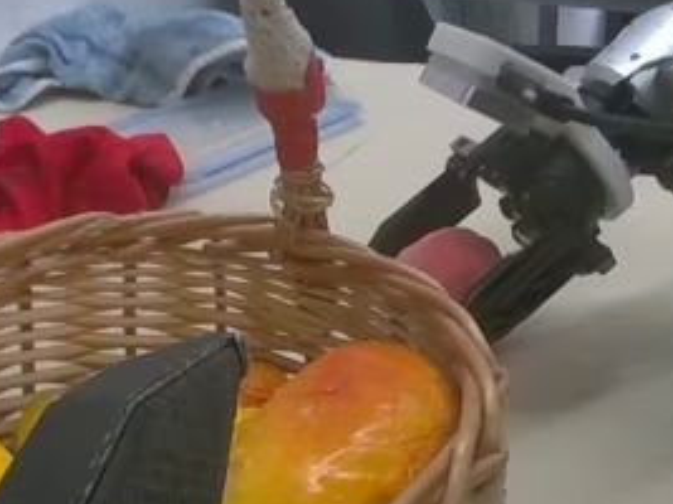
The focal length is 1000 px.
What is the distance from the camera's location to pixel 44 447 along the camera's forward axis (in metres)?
0.074

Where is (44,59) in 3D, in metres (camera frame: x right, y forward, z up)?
(-0.264, 0.953, 0.175)

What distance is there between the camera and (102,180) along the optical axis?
63.3cm

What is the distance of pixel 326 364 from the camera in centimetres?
27.4

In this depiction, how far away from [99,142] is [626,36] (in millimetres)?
345

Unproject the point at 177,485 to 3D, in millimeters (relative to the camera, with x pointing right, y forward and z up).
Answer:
(-13, 84, -19)

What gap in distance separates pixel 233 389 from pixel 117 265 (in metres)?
0.256

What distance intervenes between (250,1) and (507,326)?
0.204 m

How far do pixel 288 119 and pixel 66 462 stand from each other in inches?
9.28

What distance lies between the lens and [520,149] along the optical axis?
16.19 inches

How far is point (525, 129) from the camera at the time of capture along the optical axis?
406 mm

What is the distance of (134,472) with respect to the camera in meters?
0.075

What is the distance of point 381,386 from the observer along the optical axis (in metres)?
0.260

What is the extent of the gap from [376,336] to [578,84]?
0.545 feet

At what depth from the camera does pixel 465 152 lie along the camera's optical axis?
1.461 ft

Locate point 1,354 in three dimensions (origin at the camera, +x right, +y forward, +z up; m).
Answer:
(-0.109, 0.343, -0.034)

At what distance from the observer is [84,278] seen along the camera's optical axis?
1.142 feet

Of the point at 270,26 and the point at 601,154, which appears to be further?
the point at 601,154

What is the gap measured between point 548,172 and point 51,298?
19.6 centimetres
